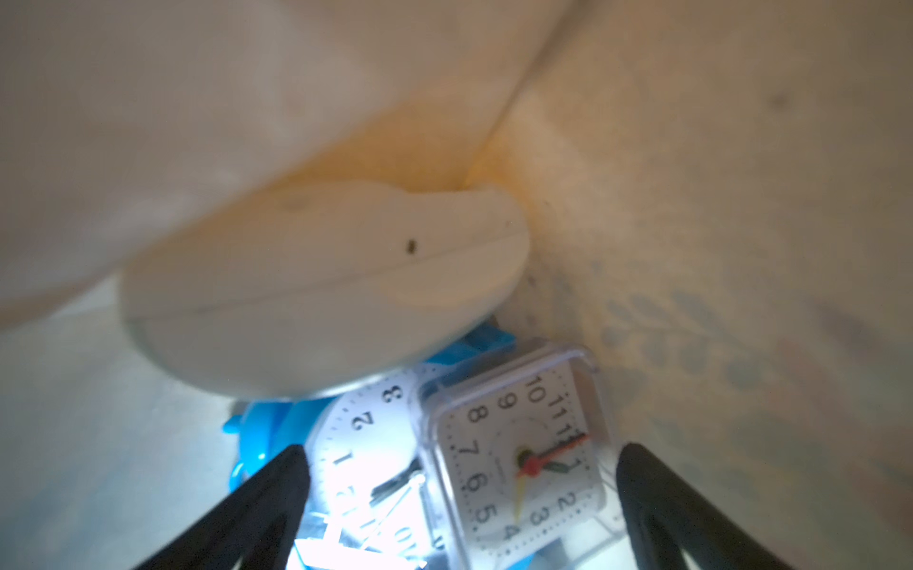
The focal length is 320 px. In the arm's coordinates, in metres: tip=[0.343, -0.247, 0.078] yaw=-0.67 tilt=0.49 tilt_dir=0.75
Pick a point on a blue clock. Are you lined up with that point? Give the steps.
Blue clock: pixel (269, 426)
Spot straight below the gripper: (459, 444)
Error right in the image: about -0.075 m
Error up in the image: about -0.003 m
Image right, in the arm's axes = (cos(yaw), sin(yaw)) = (cos(-0.67), sin(-0.67)) = (0.784, -0.621)
Image up, in the arm's axes = (-sin(yaw), cos(yaw)) = (0.621, 0.784)
Move = error right * image right + error up * image up = -0.075 * (0.784, -0.621) + (-0.003) * (0.621, 0.784) = (-0.061, 0.044) m
Target = tip + move = (0.343, -0.247) + (-0.061, 0.044) = (0.282, -0.203) m
Distance to move = sqrt((-0.061)^2 + 0.044^2) = 0.075 m
Lined up (within 0.02 m)? 0.075 >= 0.02, so no
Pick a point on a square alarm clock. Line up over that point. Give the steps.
Square alarm clock: pixel (514, 458)
Spot straight below the gripper: (459, 444)
Error right in the image: about 0.019 m
Error up in the image: about -0.006 m
Image right, in the arm's axes = (cos(yaw), sin(yaw)) = (cos(-0.67), sin(-0.67)) = (0.784, -0.621)
Image up, in the arm's axes = (-sin(yaw), cos(yaw)) = (0.621, 0.784)
Move = error right * image right + error up * image up = 0.019 * (0.784, -0.621) + (-0.006) * (0.621, 0.784) = (0.011, -0.017) m
Target = tip + move = (0.343, -0.247) + (0.011, -0.017) = (0.354, -0.264) m
Distance to move = sqrt(0.011^2 + (-0.017)^2) = 0.02025 m
Lined up before the move (within 0.02 m)? 0.02025 >= 0.02, so no
